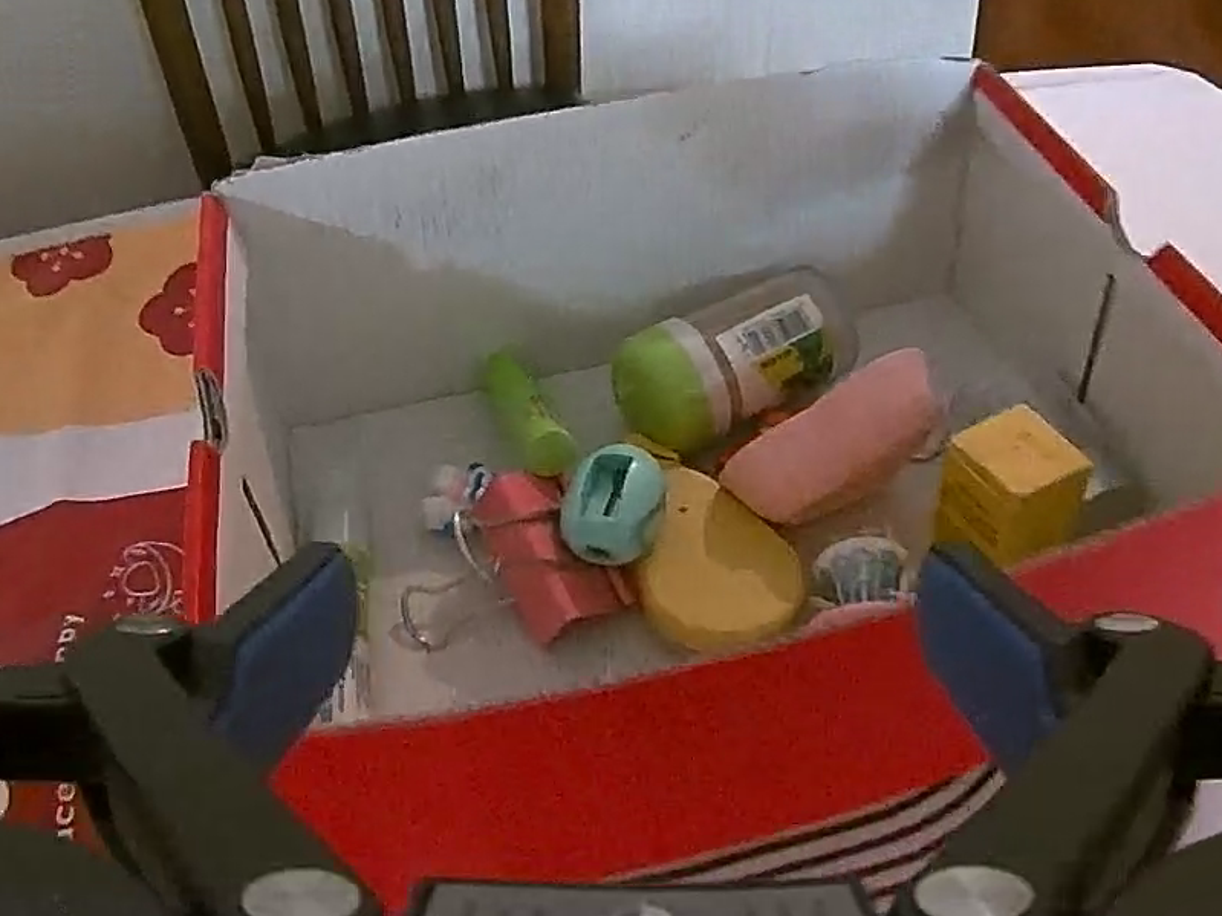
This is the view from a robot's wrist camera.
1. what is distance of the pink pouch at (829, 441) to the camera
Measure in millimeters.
Around 339 millimeters.
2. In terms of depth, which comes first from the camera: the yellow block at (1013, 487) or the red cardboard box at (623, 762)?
Should be the red cardboard box.
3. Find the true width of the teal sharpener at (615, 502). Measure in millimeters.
Roughly 29 millimeters.
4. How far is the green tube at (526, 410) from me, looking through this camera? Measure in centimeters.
Looks like 37.1 centimeters.
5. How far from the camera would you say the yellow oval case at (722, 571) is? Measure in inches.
13.1 inches or so.
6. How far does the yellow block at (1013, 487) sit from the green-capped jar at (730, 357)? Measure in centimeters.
I'd say 11.5 centimeters.
